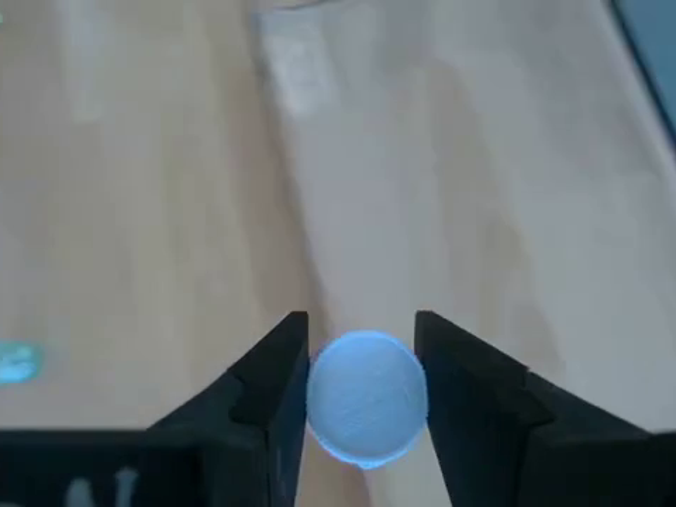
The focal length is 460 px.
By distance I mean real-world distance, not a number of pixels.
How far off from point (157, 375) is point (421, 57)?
0.755 ft

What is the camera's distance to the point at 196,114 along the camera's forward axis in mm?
287

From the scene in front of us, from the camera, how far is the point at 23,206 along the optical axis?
27.1 cm

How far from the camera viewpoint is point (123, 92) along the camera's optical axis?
0.949ft

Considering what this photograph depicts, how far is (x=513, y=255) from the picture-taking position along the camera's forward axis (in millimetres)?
224

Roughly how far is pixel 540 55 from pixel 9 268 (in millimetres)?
330

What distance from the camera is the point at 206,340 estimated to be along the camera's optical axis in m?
0.257

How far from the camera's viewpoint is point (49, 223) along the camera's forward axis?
26.9cm

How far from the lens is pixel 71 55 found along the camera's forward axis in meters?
0.294

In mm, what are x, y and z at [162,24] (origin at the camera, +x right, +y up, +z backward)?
(-120, 156, -301)

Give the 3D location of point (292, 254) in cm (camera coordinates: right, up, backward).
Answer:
(-2.8, 0.0, -26.9)

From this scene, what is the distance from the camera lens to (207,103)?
28.9 cm

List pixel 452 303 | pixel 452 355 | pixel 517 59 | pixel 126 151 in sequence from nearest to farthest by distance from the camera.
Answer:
pixel 452 355, pixel 452 303, pixel 517 59, pixel 126 151

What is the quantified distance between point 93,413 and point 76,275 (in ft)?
0.264

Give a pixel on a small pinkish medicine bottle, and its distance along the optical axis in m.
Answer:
(364, 395), 0.090 m

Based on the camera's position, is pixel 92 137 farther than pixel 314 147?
Yes

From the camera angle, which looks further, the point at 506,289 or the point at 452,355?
the point at 506,289

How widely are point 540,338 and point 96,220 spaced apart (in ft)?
0.838
